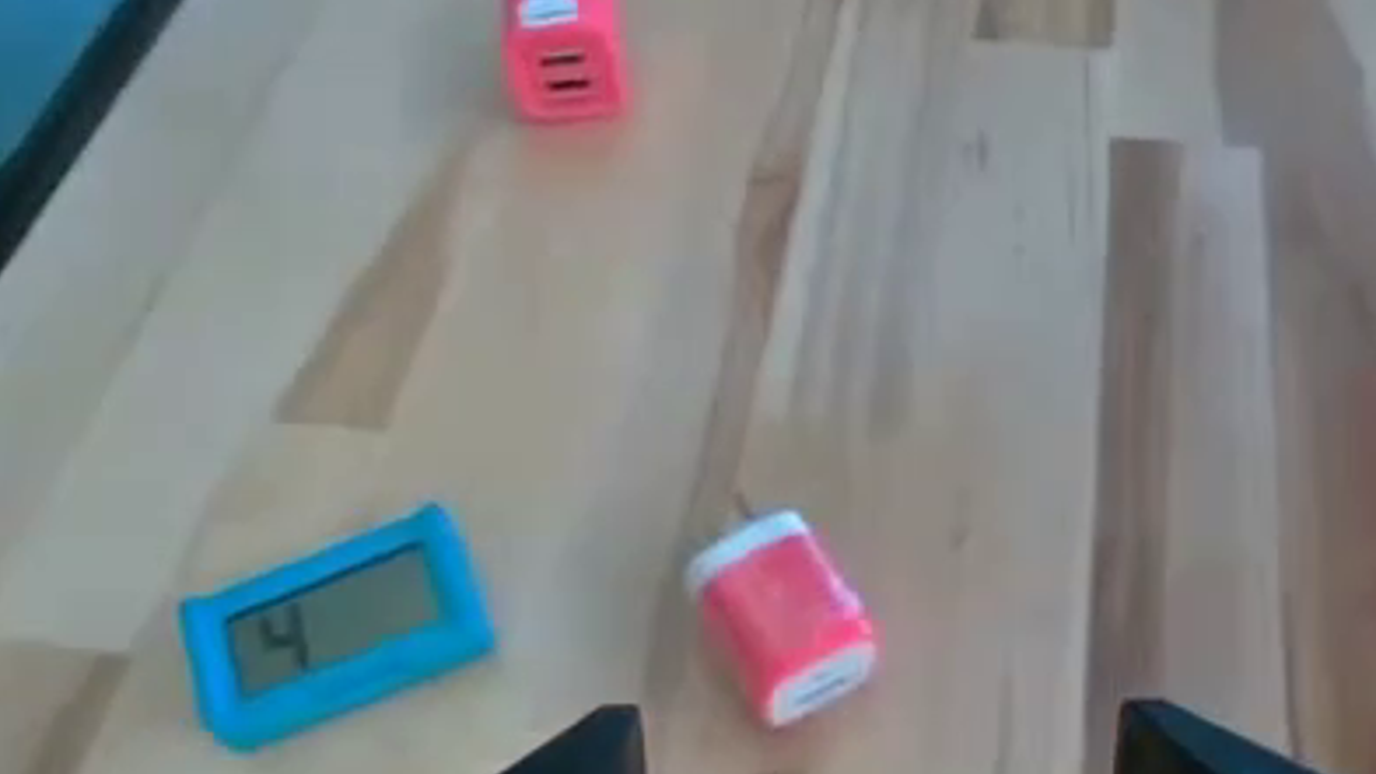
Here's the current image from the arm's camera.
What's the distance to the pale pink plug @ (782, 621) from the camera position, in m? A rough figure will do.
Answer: I'd say 0.23 m.
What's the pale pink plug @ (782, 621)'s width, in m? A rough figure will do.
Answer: Maybe 0.03 m.
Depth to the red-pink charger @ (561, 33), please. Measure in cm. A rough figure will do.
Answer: The red-pink charger @ (561, 33) sits about 32 cm away.
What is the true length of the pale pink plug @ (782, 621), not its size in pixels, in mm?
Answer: Best guess, 43 mm.
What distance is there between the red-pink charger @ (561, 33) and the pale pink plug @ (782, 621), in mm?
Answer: About 198 mm.
